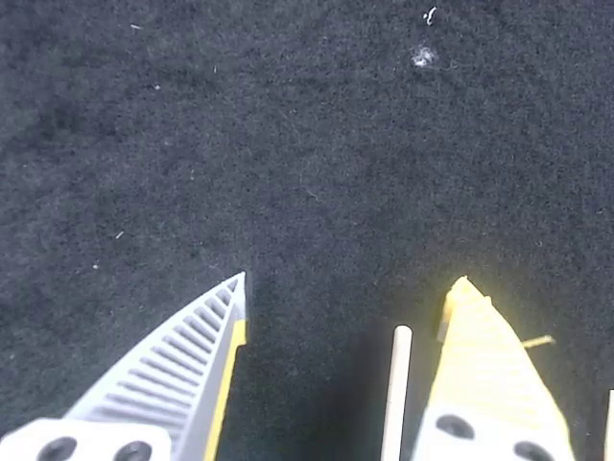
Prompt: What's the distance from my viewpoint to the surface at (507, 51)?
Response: 18.0 cm.

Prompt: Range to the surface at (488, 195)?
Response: 17.5 cm.

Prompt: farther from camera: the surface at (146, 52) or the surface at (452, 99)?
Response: The surface at (452, 99).

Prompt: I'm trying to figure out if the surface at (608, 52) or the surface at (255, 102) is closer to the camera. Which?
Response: The surface at (255, 102).

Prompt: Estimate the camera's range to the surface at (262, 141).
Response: 15.1 cm.

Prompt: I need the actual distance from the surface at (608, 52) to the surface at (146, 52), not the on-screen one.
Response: 19.7 cm.

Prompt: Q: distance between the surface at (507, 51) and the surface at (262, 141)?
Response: 11.1 cm.

